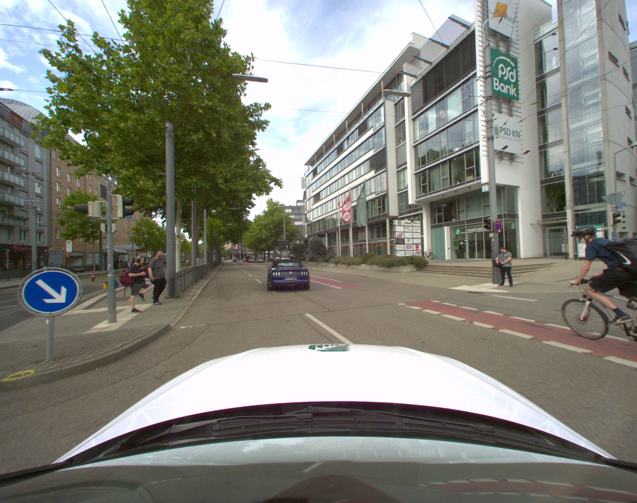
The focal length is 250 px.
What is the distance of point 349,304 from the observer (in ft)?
25.0

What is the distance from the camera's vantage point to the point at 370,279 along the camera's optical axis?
16065mm

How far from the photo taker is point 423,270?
1892 centimetres

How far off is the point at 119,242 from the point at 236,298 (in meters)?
83.4

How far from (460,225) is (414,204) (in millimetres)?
5534

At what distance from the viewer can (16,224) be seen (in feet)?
116

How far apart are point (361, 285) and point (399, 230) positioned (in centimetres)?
889

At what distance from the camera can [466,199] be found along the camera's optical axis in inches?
975

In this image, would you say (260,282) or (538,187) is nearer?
(260,282)

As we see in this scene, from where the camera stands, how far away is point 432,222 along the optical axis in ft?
95.4

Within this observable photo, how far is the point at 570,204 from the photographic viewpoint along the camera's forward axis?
18595 millimetres

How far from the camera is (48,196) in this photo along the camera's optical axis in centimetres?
4353

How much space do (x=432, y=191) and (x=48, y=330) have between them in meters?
28.3

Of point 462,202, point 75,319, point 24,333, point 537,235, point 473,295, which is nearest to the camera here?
point 24,333

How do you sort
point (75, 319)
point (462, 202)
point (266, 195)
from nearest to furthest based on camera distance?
1. point (75, 319)
2. point (266, 195)
3. point (462, 202)

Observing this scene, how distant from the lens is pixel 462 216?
2534 cm

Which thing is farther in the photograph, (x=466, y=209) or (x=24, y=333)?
(x=466, y=209)

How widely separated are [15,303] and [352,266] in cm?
2278

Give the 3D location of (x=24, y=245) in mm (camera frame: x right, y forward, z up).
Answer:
(-43308, 38162, 911)

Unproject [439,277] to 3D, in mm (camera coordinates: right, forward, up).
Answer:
(7444, 15213, -1566)

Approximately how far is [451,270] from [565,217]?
13.2 metres

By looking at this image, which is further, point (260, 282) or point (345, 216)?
point (345, 216)

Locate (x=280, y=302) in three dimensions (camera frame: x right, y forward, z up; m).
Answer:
(-1.28, 8.49, -1.68)
